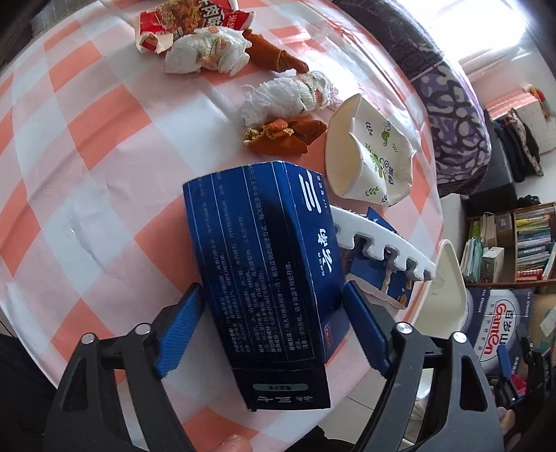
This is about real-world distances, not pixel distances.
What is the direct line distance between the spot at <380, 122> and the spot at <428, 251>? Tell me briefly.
My estimate is 17.0 cm.
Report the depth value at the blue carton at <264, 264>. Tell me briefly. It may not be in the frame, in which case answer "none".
About 8.9 cm from the camera.
